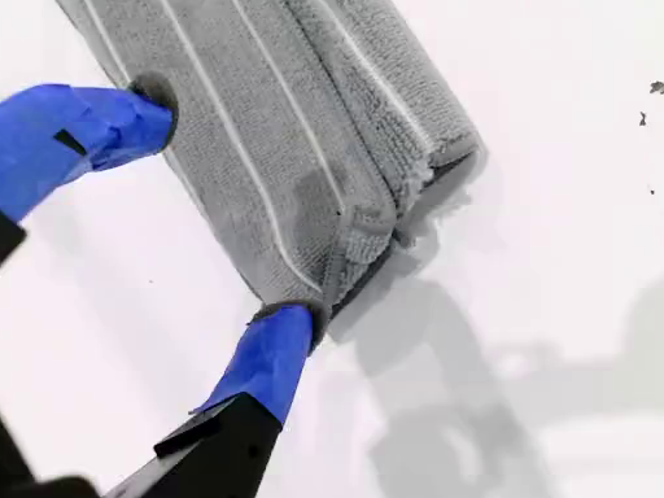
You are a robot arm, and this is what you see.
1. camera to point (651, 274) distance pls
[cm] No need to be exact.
17 cm
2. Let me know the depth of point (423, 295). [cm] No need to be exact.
21 cm
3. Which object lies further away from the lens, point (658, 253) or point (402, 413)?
point (402, 413)
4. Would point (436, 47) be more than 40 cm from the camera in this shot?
no
